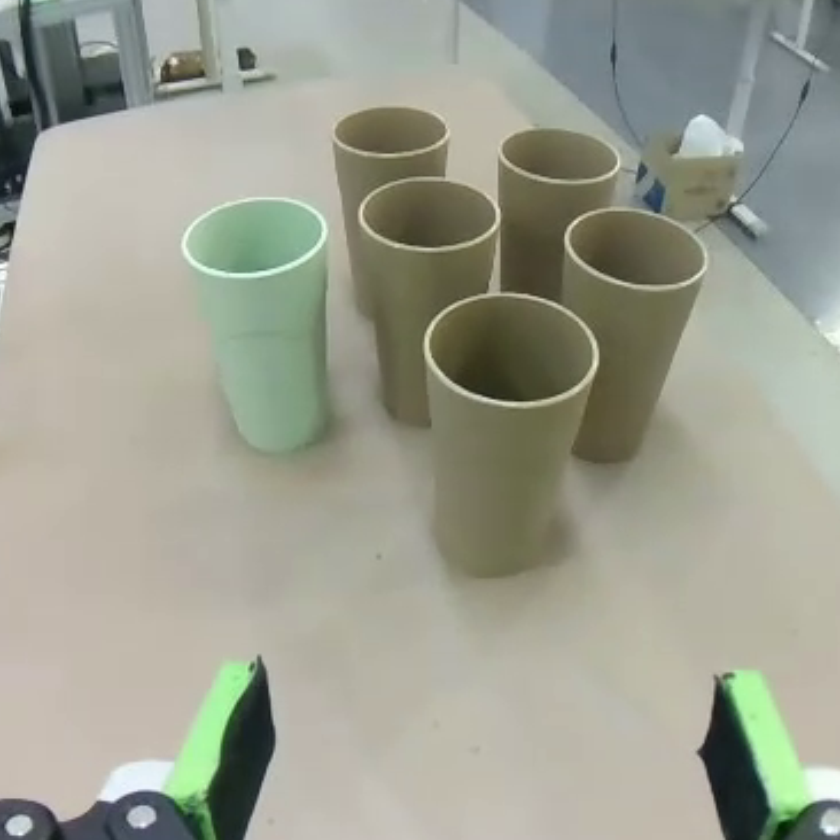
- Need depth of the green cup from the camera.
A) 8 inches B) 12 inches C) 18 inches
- C)
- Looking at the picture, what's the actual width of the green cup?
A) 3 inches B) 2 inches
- A)
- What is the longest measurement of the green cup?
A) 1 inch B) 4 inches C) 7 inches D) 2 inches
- C)
